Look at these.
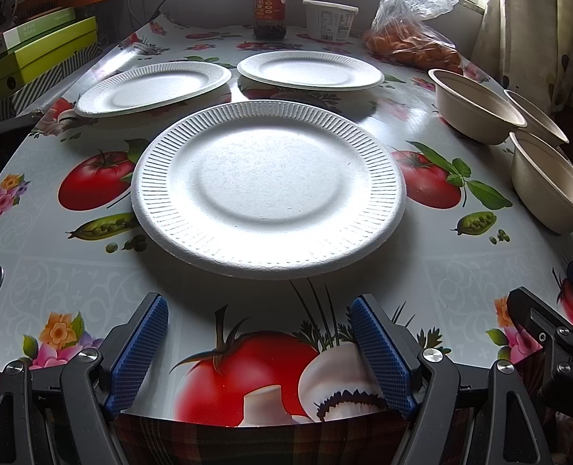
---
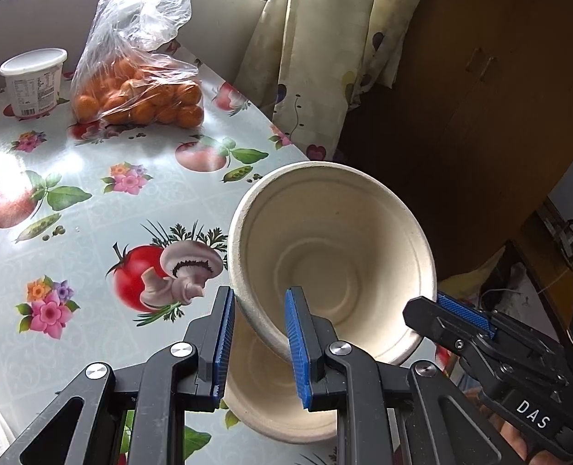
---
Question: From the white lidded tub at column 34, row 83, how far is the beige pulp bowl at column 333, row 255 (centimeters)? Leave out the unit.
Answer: 44.7

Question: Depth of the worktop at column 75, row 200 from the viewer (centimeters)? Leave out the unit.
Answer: 23.0

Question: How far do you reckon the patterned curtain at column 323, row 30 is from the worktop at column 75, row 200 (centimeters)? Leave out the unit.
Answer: 50.0

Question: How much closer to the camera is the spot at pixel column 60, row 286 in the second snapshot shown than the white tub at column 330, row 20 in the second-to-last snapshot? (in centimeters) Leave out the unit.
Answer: 26.4

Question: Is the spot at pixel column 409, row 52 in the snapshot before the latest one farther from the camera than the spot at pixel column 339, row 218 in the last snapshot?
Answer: yep

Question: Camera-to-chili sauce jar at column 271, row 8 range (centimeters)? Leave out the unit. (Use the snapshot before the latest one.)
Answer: 40.7

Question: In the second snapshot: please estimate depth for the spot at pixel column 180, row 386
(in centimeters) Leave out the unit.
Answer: 6.7

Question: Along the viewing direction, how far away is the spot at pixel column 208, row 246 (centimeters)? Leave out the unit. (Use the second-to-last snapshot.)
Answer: 12.9

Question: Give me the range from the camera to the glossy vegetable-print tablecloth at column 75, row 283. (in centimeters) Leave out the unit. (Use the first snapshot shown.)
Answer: 11.8

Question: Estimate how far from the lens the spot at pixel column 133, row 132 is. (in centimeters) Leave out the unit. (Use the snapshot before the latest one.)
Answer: 21.1

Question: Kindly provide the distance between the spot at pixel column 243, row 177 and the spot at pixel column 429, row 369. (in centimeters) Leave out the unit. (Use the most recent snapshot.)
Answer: 31.6

